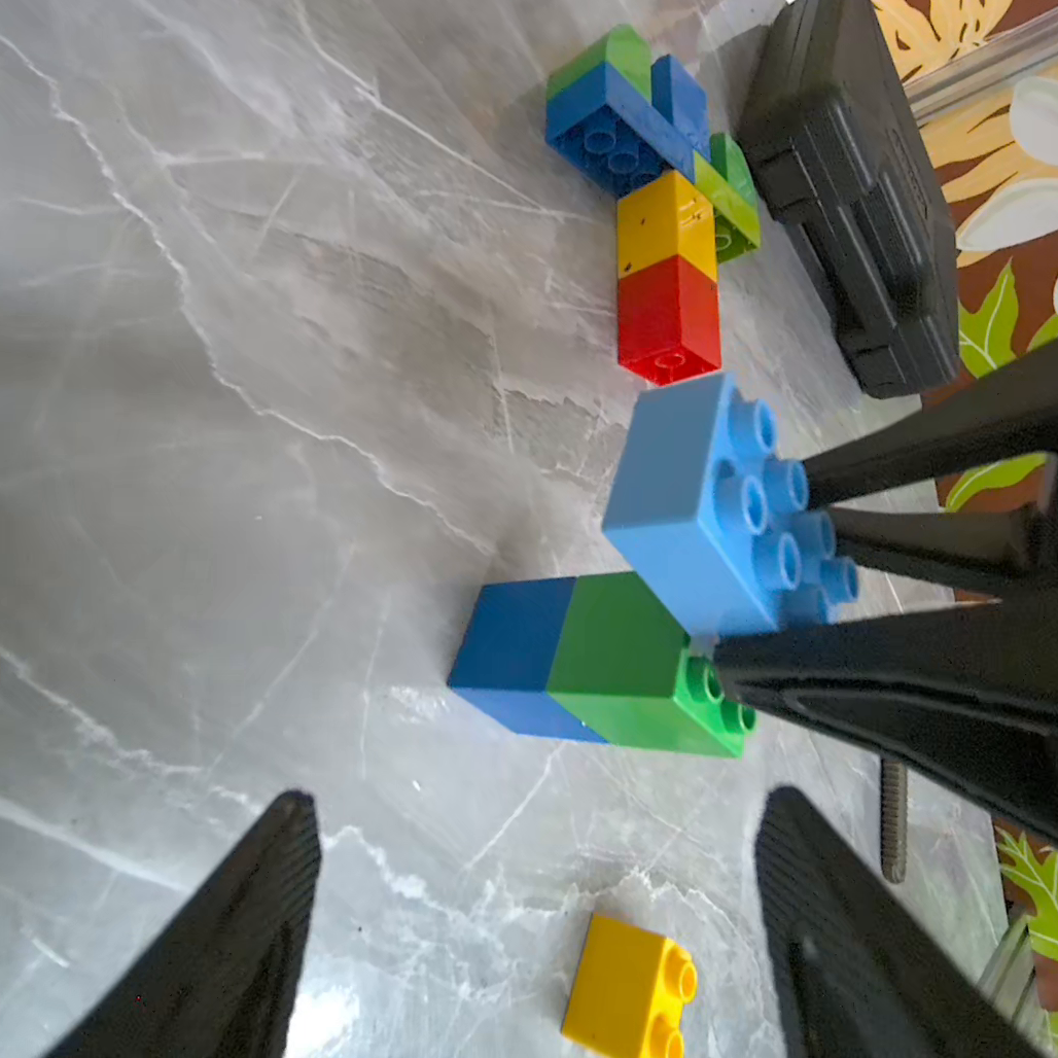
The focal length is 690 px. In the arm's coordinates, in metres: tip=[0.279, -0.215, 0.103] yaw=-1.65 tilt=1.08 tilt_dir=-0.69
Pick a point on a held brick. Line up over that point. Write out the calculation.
Held brick: at (703, 515)
Spot straight below the gripper: (235, 783)
Gap right in the image ≈ 0.020 m
Gap up in the image ≈ 0.043 m
Image right, in the arm's axes = (cos(yaw), sin(yaw)) = (cos(-1.65), sin(-1.65)) = (-0.079, -0.997)
Image up, in the arm's axes = (-sin(yaw), cos(yaw)) = (0.997, -0.079)
Move = gap right × image right + gap up × image up = 0.020 × (-0.079, -0.997) + 0.043 × (0.997, -0.079) = (0.041, -0.023) m
Goal = tip + move = (0.279, -0.215) + (0.041, -0.023) = (0.320, -0.238) m
Length of the move = √(0.041² + (-0.023)²) = 0.047 m
Lined up before moving (within 0.02 m)? 0.047 ≥ 0.02, so no
